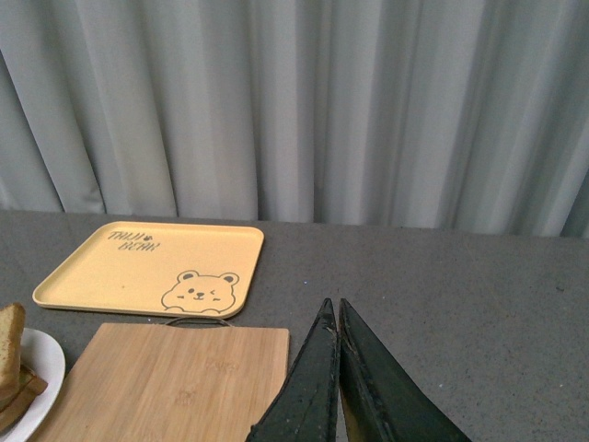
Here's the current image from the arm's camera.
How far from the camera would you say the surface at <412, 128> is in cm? 64.3 cm.
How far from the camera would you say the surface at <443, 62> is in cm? 57.2 cm.
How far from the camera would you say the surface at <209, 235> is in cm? 66.8 cm.
